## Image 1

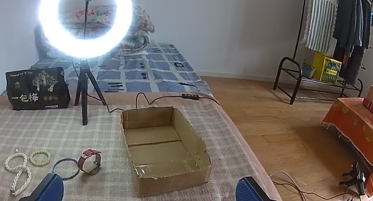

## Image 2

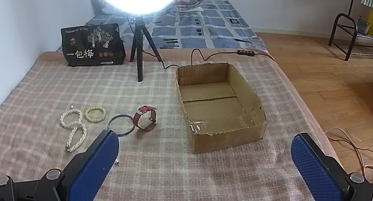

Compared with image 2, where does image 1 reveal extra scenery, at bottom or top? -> top
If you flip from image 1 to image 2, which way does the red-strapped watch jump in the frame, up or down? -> up
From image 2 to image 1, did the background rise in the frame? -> no
